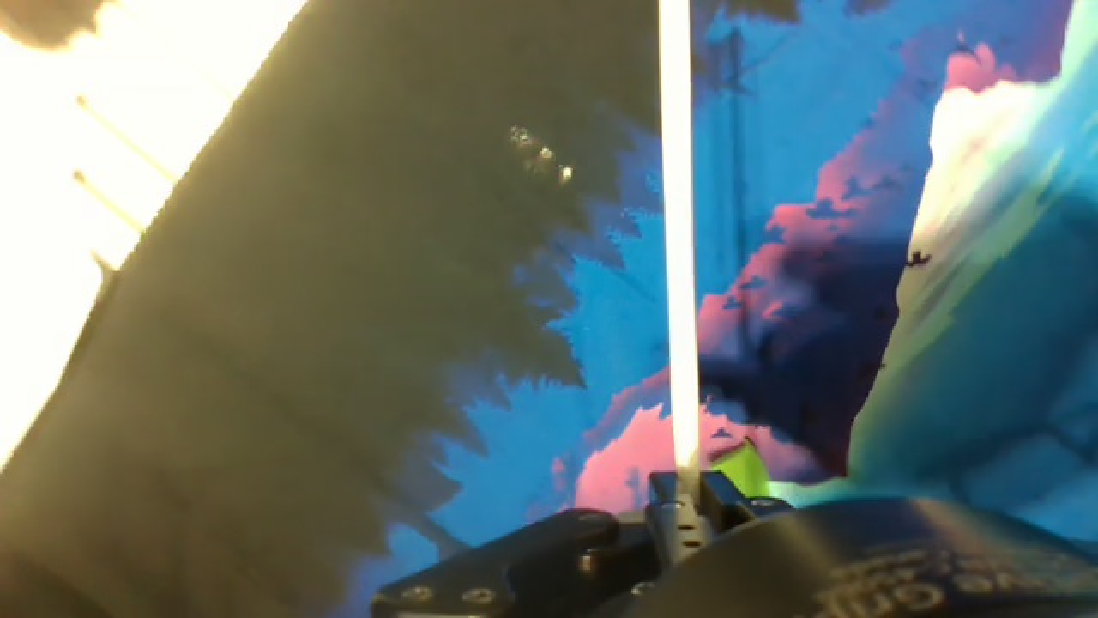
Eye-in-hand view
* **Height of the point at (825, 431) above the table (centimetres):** 0.0
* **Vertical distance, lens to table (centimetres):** 53.7
